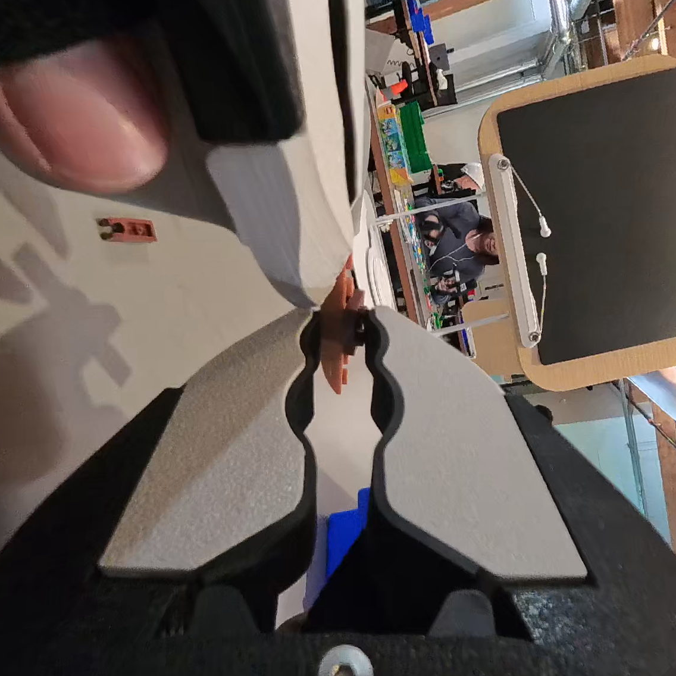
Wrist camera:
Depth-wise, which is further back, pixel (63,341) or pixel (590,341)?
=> pixel (590,341)
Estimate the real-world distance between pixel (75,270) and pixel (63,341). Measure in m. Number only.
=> 0.024
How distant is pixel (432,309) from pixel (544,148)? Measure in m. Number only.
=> 1.715
